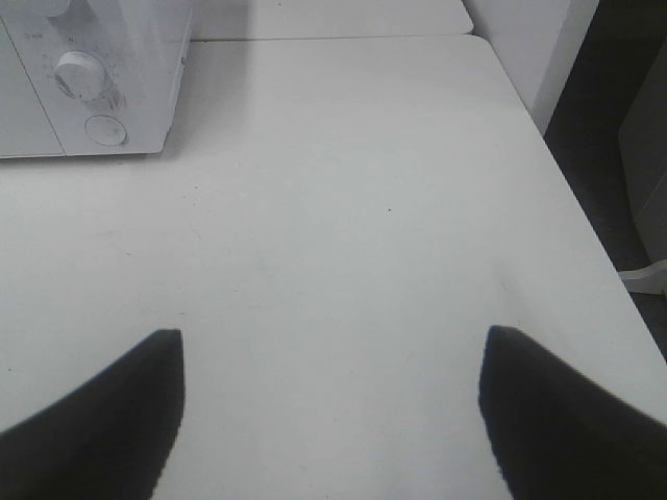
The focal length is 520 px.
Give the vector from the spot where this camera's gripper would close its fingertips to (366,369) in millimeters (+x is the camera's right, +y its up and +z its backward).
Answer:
(24, -71, -261)

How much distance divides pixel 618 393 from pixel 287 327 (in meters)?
0.244

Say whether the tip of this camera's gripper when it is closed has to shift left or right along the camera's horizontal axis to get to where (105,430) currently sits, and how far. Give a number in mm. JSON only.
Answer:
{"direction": "left", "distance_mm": 35}

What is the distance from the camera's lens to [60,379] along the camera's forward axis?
37.6 centimetres

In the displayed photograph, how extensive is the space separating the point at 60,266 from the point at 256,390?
0.207m

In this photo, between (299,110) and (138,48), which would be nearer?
(138,48)

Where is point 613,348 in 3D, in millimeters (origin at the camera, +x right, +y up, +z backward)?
(212, -90, -398)

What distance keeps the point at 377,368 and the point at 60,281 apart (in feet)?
0.881

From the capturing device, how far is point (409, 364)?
38.5cm

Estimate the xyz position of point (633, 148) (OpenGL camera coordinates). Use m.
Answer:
(0.876, 0.238, -1.536)

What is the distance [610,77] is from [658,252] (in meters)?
0.887

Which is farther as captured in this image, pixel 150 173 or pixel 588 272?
pixel 150 173

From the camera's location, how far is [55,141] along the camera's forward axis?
497 millimetres

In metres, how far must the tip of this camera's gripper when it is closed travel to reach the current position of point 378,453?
0.252

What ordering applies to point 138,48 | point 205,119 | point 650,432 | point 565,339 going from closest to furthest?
point 650,432 → point 565,339 → point 138,48 → point 205,119

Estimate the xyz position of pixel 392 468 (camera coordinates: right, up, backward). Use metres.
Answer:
(0.038, -0.153, -0.337)

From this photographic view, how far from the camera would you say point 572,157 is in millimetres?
1611

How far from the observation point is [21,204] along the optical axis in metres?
0.490

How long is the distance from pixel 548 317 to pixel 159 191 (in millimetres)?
365

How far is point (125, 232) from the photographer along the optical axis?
468 mm

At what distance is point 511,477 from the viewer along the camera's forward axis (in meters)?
0.107

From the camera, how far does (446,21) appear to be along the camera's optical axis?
73.4 centimetres

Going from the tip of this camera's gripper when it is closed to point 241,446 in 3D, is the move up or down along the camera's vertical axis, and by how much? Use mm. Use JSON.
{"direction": "down", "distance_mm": 112}

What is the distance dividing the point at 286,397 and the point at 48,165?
349mm

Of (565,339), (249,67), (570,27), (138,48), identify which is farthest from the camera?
(249,67)

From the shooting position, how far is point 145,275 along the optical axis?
17.21 inches
